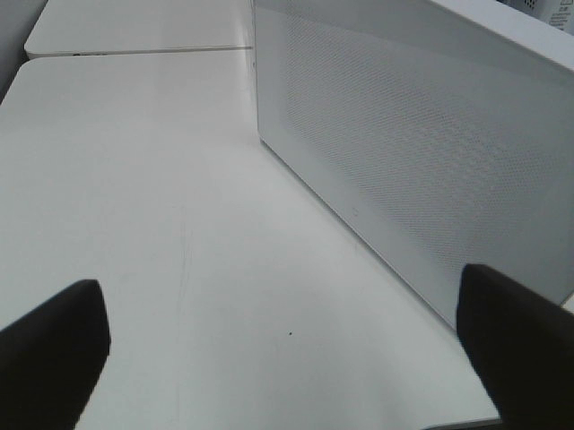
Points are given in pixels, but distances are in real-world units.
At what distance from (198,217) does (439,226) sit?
9.63 inches

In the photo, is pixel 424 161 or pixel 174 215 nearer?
pixel 424 161

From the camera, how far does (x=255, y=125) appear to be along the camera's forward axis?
1.870ft

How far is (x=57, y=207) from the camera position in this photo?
471 millimetres

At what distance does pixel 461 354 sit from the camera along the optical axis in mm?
371

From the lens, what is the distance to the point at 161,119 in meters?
0.575

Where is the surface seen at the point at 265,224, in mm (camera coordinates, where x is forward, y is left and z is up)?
(460, 21, -30)

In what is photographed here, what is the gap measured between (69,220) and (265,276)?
0.700 ft

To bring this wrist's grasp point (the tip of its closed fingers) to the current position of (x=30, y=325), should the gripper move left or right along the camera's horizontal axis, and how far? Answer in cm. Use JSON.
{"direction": "left", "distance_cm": 5.3}

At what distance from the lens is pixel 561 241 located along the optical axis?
0.250m

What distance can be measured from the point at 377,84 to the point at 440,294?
0.181m

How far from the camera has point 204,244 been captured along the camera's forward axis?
1.449 feet

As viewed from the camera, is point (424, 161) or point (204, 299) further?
point (204, 299)

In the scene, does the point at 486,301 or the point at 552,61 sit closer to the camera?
the point at 486,301

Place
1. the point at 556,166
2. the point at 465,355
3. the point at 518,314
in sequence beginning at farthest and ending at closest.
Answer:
the point at 465,355, the point at 556,166, the point at 518,314

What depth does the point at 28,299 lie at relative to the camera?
1.303ft

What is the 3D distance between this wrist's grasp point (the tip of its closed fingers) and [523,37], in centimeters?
19.5

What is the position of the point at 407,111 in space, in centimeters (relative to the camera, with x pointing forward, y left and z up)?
(30.9, -8.5, 5.8)

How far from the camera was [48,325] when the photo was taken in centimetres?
9.4

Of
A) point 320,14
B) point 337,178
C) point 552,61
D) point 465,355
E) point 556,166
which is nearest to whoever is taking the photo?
point 552,61

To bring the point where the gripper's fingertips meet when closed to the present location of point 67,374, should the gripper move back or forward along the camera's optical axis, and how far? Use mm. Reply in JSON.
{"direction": "back", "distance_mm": 20}

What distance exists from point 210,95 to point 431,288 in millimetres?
394

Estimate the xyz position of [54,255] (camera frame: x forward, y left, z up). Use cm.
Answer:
(43.0, 22.2, -5.8)

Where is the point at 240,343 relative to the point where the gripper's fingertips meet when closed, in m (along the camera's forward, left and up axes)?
(0.251, 0.037, -0.093)

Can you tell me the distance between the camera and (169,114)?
0.583 m

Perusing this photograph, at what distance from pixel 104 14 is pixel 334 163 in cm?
56.6

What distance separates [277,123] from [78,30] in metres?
0.451
